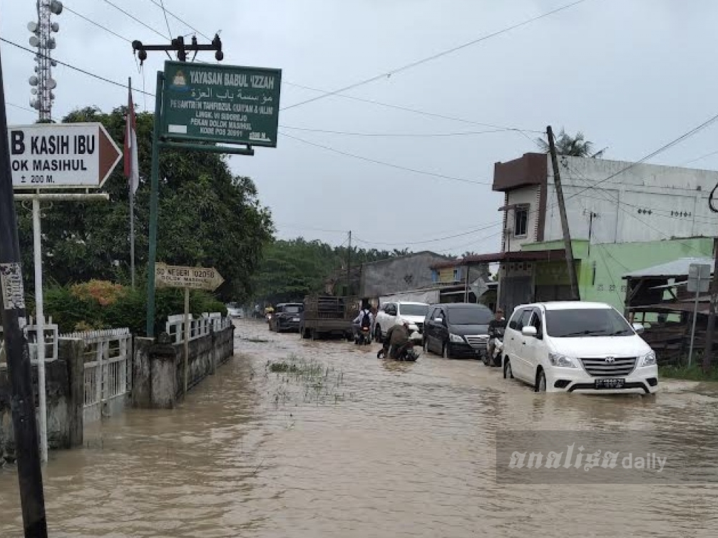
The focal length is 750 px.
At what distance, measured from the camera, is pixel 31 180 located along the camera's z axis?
6.56 meters

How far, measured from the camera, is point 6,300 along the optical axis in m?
4.37

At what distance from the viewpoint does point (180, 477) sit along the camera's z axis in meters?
6.85

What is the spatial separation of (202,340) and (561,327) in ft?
22.0

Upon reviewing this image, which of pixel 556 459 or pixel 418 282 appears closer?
pixel 556 459

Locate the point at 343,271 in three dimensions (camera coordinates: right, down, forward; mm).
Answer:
(-1476, 268, 70799)

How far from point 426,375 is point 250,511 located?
11.3 meters

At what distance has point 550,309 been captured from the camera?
1355 centimetres

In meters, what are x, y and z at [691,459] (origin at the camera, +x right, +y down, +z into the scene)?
(3.46, 1.99, 7.90)

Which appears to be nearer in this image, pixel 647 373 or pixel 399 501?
pixel 399 501

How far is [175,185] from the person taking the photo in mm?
26943

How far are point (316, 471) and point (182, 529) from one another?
202 centimetres

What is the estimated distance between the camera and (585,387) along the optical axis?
11925 mm

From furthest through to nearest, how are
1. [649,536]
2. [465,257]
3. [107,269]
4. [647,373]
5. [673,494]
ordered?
1. [465,257]
2. [107,269]
3. [647,373]
4. [673,494]
5. [649,536]

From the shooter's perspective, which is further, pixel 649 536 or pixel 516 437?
pixel 516 437

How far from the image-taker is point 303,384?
47.0 ft

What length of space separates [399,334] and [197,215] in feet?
30.2

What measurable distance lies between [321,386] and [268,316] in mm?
36614

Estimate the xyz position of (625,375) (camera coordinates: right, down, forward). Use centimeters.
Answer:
(420, 168, 1193)

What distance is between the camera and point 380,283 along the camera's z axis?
66.4m

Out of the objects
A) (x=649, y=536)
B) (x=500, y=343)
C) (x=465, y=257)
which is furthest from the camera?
(x=465, y=257)

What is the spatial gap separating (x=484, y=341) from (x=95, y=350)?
519 inches

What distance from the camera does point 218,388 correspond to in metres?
13.7
